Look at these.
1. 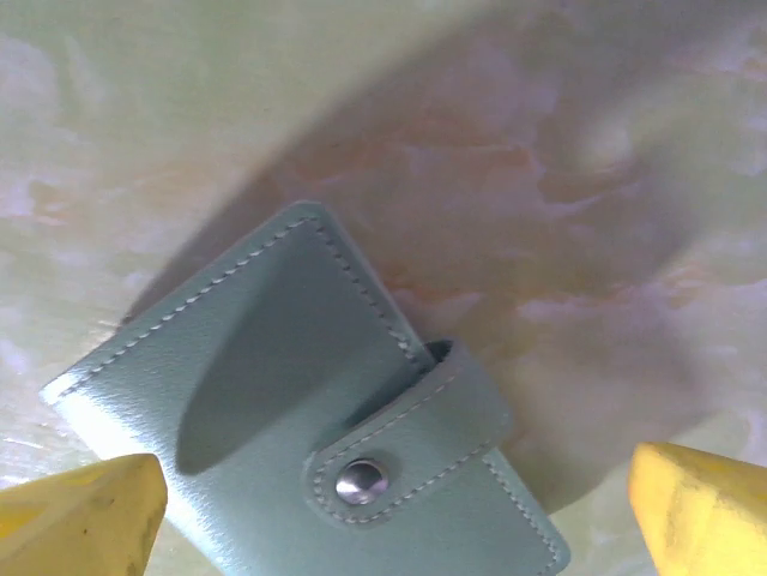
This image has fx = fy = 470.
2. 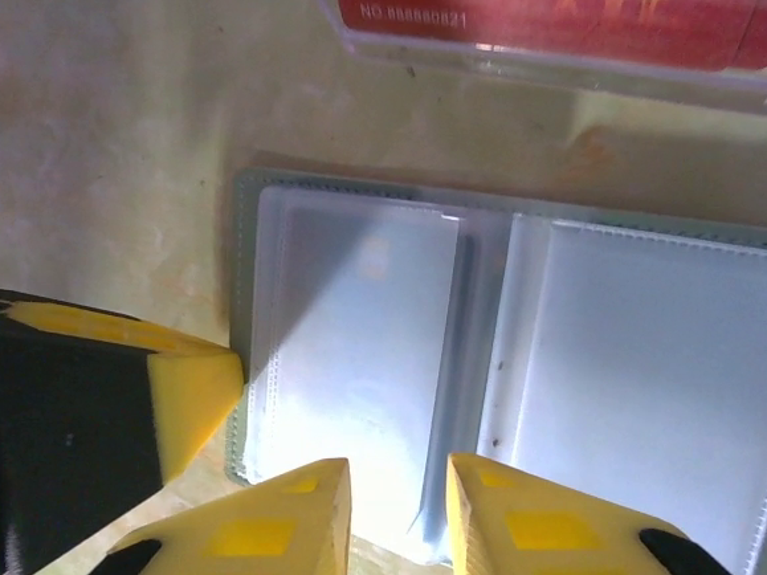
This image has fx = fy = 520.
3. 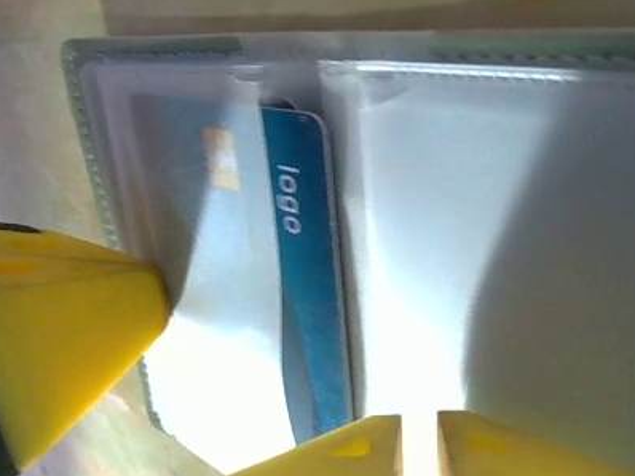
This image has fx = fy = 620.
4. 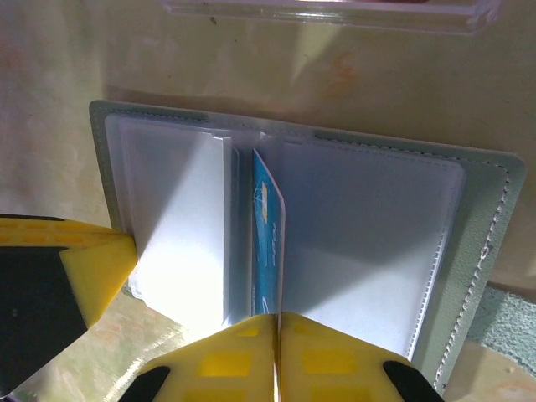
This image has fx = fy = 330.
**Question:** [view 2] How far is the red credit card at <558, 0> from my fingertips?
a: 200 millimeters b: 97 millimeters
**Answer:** b

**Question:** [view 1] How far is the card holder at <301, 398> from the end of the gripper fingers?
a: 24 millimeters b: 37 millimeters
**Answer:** a

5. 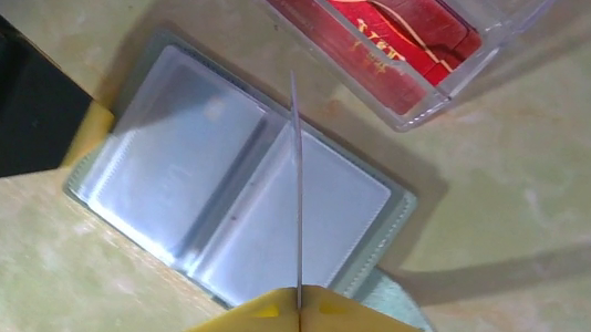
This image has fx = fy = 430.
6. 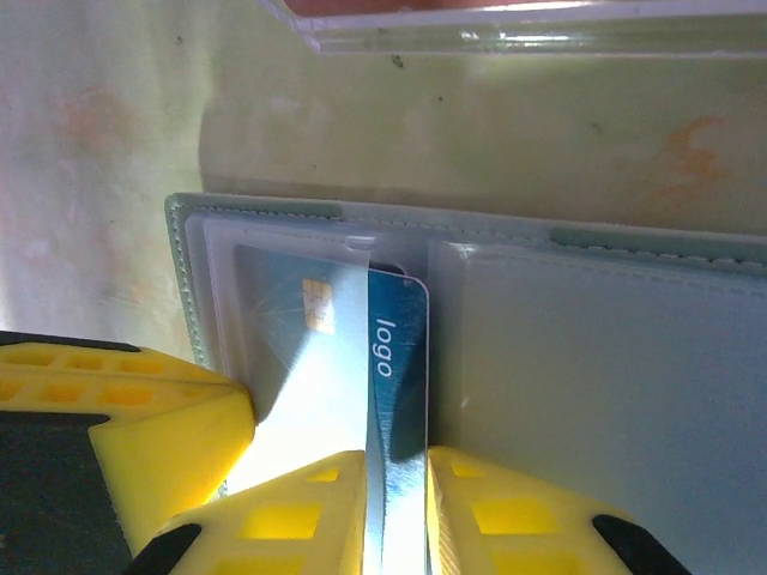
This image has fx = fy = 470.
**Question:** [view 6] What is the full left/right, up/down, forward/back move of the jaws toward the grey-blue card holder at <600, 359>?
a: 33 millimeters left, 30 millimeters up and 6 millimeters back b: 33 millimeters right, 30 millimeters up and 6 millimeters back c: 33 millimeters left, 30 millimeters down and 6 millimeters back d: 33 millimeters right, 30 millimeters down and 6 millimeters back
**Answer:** b

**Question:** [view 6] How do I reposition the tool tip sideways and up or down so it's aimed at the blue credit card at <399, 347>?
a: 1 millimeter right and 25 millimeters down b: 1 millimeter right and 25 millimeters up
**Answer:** b

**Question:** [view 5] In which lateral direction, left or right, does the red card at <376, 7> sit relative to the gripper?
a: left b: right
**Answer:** b

